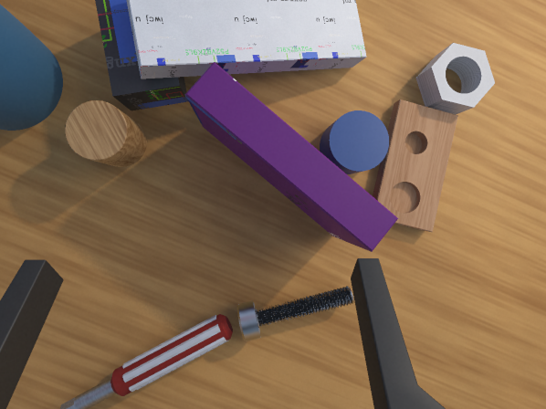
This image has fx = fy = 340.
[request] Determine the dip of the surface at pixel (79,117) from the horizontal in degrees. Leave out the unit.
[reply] 0
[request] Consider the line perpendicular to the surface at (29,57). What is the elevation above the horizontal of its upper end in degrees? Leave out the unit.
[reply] 2
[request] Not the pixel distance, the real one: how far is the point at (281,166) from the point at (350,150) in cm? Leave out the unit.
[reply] 7
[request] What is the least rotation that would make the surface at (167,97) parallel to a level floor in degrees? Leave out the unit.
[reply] 90
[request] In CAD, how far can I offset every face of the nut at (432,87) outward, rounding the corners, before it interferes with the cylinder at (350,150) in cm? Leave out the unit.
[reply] 5
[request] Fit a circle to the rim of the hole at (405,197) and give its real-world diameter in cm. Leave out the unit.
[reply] 2
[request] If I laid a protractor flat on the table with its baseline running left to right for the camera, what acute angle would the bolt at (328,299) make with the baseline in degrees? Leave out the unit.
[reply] 13
